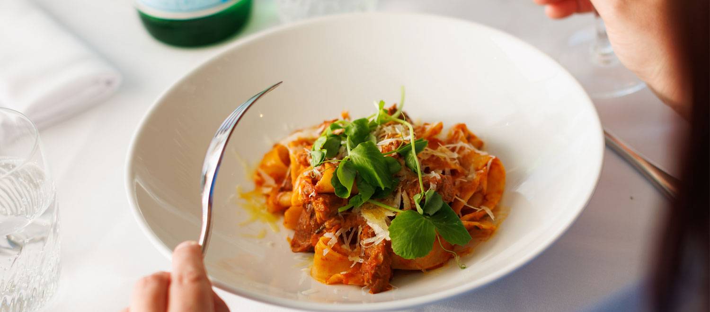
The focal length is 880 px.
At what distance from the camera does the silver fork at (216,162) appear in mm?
It's roughly 481 mm from the lens.
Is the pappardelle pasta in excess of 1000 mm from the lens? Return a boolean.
False
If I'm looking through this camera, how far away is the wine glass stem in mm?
Somewhere near 631 mm.
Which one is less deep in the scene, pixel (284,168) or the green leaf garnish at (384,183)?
That would be the green leaf garnish at (384,183).
